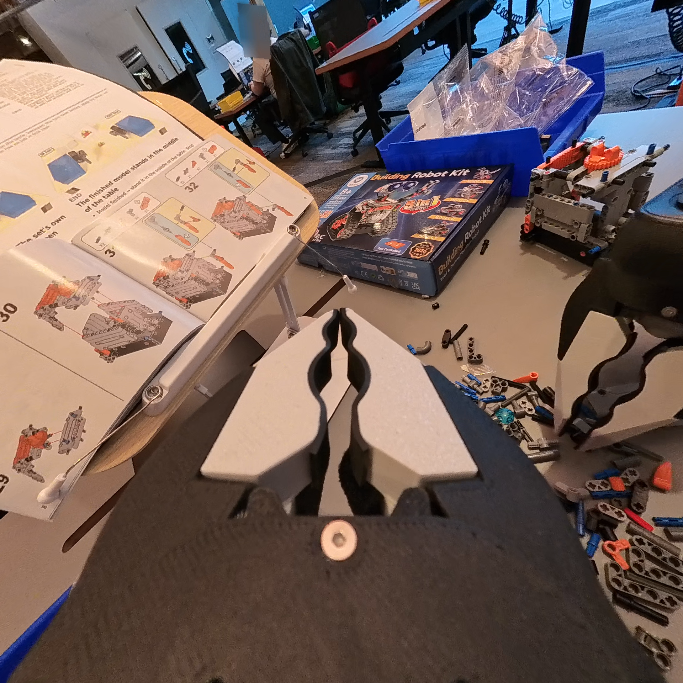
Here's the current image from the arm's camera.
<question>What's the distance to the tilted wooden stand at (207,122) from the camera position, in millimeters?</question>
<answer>312 millimeters</answer>
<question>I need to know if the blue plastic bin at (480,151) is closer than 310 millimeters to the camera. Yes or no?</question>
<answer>no</answer>
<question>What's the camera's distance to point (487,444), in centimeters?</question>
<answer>7.0 centimeters</answer>
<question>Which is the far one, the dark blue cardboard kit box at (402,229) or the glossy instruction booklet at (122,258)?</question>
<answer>the dark blue cardboard kit box</answer>
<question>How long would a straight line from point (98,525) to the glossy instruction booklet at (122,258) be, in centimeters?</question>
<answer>37.6 centimeters</answer>
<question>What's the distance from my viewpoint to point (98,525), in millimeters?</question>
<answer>384 millimeters</answer>
